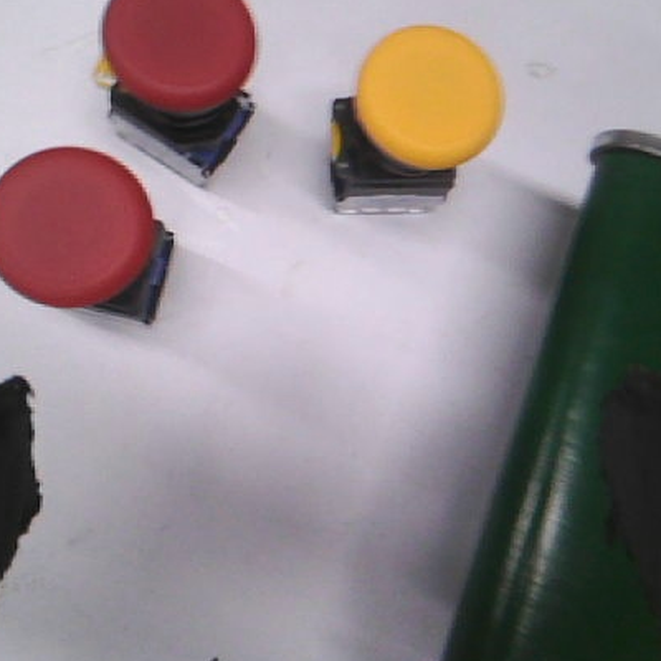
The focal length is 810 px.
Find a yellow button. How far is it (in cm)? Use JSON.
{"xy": [430, 101], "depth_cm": 20.3}
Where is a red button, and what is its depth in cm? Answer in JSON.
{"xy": [70, 230], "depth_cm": 18.7}
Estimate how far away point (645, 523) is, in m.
0.095
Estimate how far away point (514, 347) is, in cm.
26.9
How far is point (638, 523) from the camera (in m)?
0.097
